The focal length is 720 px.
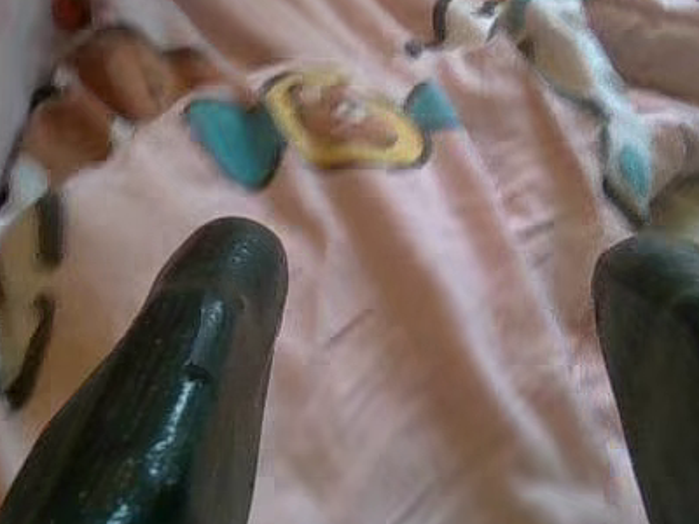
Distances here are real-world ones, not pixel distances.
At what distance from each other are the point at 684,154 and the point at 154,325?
0.373 metres

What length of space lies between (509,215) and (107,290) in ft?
0.544

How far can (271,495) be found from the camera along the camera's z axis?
0.708 ft

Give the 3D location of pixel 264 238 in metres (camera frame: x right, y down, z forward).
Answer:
(-0.012, -0.003, 0.103)

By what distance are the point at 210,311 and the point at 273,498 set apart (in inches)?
6.14

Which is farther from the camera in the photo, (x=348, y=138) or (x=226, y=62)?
(x=226, y=62)

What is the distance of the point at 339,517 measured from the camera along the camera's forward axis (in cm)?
21.9

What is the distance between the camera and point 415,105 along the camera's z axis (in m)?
0.335

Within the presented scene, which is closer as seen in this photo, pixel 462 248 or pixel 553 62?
pixel 462 248

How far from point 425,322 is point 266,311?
6.62 inches

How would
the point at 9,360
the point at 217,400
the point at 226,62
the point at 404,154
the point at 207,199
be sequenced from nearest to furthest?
the point at 217,400 → the point at 9,360 → the point at 207,199 → the point at 404,154 → the point at 226,62

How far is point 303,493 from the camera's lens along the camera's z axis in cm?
21.9

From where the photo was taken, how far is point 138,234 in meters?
0.245

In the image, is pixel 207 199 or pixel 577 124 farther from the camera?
pixel 577 124

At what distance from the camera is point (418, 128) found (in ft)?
1.053

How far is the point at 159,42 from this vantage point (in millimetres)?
418

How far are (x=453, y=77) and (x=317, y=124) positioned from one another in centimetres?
10.1

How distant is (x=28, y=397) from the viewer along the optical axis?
22.2cm

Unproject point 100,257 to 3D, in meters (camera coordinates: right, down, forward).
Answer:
(-0.082, -0.002, 0.237)

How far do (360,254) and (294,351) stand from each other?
0.049 meters

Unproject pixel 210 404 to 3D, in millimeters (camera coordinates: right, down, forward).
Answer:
(-13, 13, 65)

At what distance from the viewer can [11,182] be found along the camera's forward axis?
333 millimetres

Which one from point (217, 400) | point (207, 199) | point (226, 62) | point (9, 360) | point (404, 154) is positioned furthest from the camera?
point (226, 62)
